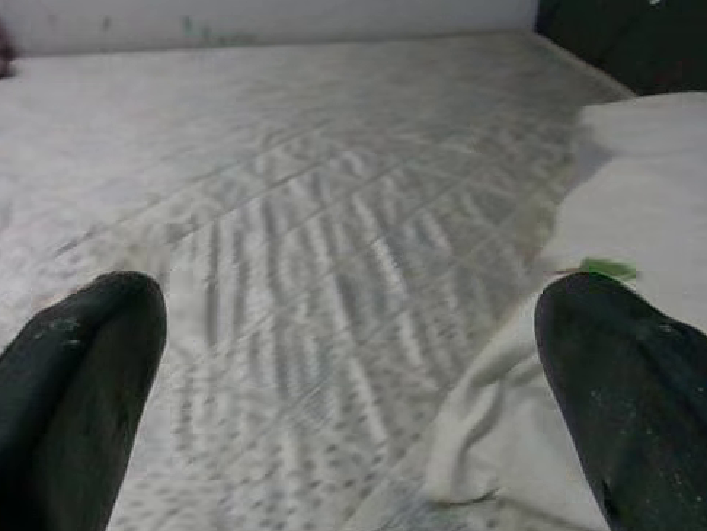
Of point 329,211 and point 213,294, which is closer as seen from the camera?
point 213,294

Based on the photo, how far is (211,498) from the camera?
1.423 ft

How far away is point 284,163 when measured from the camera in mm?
888

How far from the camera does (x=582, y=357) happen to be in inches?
3.56

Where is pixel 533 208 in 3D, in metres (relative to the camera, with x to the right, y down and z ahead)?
(0.239, -0.075, 0.801)

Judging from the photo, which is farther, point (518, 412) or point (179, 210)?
point (179, 210)

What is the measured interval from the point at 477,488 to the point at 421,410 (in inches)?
3.44

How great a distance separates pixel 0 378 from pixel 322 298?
56.5 centimetres

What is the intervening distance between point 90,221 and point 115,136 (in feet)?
0.90

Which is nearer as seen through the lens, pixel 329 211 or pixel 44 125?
pixel 329 211

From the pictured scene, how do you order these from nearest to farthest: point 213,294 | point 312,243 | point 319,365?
point 319,365
point 213,294
point 312,243

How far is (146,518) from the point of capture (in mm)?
419

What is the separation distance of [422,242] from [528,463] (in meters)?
0.34

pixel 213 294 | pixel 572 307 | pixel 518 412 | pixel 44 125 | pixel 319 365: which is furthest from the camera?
pixel 44 125

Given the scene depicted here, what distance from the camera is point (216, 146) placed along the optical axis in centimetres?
93.6

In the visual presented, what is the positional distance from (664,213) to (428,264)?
0.841ft

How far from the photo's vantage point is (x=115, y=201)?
31.18 inches

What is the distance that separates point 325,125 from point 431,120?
7.33 inches

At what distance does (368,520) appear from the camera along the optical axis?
0.42m

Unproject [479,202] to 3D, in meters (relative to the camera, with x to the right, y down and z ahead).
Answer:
(0.170, -0.084, 0.810)

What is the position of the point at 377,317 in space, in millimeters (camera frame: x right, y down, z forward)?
(24, 54, 606)

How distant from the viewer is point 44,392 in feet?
0.20

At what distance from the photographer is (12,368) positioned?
0.06 m
